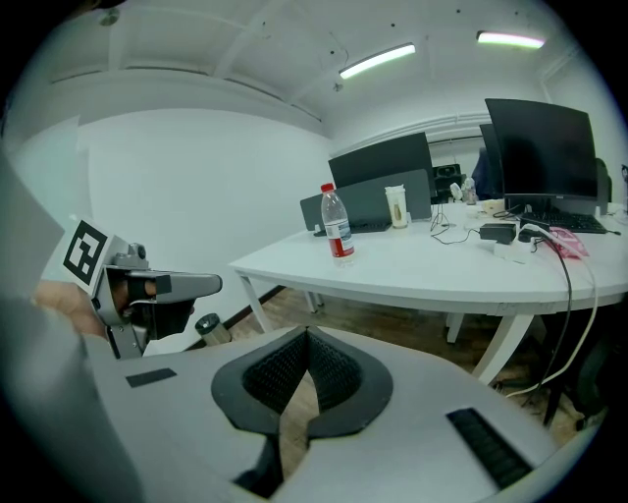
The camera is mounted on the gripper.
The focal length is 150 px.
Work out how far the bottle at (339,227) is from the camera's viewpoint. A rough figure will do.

0.4m.

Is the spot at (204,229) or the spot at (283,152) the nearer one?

The spot at (204,229).

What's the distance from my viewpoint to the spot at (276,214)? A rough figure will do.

1.9m.

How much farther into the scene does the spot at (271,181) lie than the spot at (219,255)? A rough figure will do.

0.5m.

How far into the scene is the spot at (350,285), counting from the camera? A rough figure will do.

0.3m.

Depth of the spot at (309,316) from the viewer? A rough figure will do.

1.3m.

